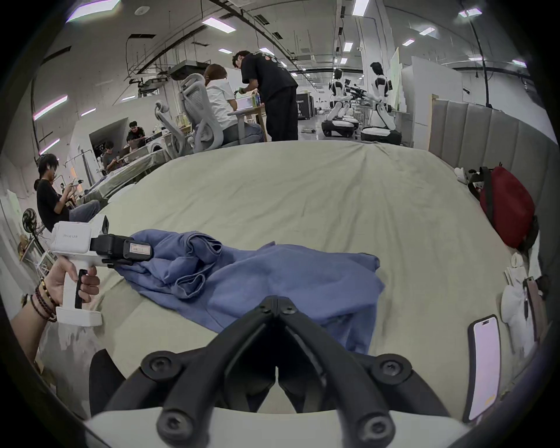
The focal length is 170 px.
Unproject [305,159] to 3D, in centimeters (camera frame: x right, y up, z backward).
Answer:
(9.8, 25.0, -60.8)

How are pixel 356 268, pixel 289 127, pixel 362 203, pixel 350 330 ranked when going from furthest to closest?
pixel 289 127 → pixel 362 203 → pixel 356 268 → pixel 350 330

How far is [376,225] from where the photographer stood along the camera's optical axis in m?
0.280

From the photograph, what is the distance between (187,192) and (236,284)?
1.523 feet

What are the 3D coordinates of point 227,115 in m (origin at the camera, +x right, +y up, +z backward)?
(-0.407, 0.845, -1.068)

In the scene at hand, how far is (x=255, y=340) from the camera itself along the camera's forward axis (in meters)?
0.067

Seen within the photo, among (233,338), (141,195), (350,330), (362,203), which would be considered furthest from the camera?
(141,195)

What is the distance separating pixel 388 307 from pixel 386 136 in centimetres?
290.0

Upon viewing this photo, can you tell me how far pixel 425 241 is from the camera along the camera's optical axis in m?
0.229

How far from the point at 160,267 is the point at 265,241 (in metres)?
0.185

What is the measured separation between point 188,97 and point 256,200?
4.008 ft

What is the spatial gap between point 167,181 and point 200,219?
20.62 inches

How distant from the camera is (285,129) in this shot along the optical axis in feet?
4.571

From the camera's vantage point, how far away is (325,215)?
324mm

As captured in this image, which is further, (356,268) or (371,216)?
(371,216)

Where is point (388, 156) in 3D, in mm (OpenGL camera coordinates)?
(481, 301, -596)

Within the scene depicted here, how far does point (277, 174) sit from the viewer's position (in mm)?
511

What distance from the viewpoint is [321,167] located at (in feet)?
1.733

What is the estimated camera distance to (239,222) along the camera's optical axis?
0.336 metres

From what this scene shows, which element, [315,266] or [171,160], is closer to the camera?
[315,266]

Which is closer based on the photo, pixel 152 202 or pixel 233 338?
pixel 233 338

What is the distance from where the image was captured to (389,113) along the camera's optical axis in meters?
2.004

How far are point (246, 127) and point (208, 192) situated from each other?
104.2 centimetres
